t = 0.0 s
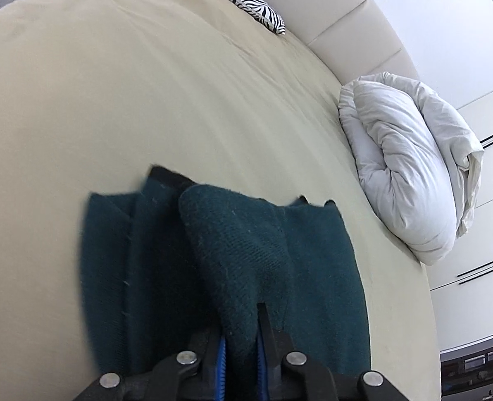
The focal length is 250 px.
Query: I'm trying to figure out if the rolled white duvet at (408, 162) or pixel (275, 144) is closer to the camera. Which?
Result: pixel (275, 144)
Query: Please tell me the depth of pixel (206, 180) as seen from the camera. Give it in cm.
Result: 22.9 cm
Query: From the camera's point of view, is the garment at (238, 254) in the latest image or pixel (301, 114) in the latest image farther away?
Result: pixel (301, 114) in the latest image
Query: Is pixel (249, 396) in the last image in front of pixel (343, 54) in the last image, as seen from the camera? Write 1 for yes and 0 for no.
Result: 1
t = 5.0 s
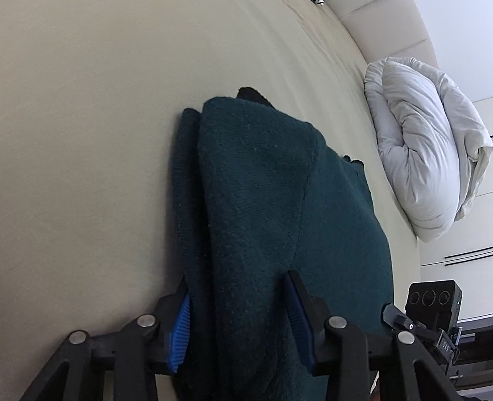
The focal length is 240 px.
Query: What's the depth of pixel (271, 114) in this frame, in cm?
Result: 15.1 cm
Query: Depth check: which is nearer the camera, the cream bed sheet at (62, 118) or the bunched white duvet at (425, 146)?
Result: the cream bed sheet
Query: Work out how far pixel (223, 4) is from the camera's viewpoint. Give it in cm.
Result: 20.6 cm
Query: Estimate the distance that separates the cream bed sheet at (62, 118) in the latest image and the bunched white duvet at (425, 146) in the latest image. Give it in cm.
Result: 74.0 cm
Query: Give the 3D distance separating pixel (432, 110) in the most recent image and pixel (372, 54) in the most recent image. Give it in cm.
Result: 116.0 cm
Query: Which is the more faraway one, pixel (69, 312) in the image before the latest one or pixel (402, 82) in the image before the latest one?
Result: pixel (402, 82) in the image before the latest one
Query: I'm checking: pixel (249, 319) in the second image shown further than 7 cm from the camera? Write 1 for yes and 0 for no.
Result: 1
